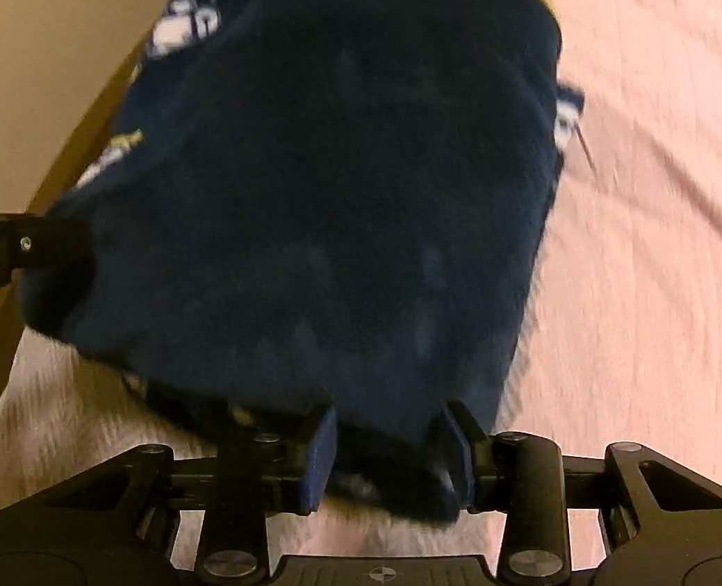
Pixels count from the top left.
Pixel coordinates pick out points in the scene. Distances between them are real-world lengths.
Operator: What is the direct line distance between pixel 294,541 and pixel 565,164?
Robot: 31.0 centimetres.
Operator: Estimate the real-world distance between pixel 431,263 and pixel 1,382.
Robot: 116.2 centimetres.
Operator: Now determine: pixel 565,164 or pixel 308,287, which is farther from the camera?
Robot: Pixel 565,164.
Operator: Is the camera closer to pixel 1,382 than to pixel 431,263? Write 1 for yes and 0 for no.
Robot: 0
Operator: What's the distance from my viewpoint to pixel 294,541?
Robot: 25.9 centimetres.
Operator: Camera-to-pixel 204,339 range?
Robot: 19.1 centimetres.
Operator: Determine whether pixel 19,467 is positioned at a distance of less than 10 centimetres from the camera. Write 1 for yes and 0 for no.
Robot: 0
